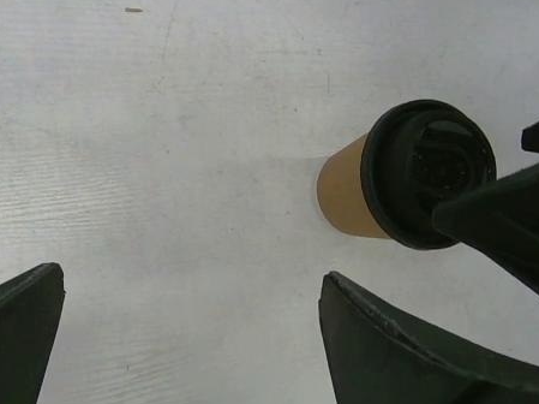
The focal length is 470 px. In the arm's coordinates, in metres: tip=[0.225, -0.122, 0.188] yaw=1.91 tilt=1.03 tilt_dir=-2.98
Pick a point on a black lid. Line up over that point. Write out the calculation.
Black lid: at (427, 155)
Spot straight below the gripper: (125, 279)
Offset right in the picture ≈ 0.153 m
Offset up in the picture ≈ 0.070 m
Picture right, in the arm's axes = (cos(yaw), sin(yaw)) = (cos(1.91), sin(1.91)) = (-0.333, 0.943)
Picture up, in the arm's axes = (-sin(yaw), cos(yaw)) = (-0.943, -0.333)
Move = offset right × picture right + offset up × picture up = 0.153 × (-0.333, 0.943) + 0.070 × (-0.943, -0.333) = (-0.117, 0.121) m
Target = tip + move = (0.225, -0.122) + (-0.117, 0.121) = (0.108, -0.001) m
Length of the move = √((-0.117)² + 0.121²) = 0.168 m
Already lined up (within 0.02 m)? 0.168 ≥ 0.02, so no
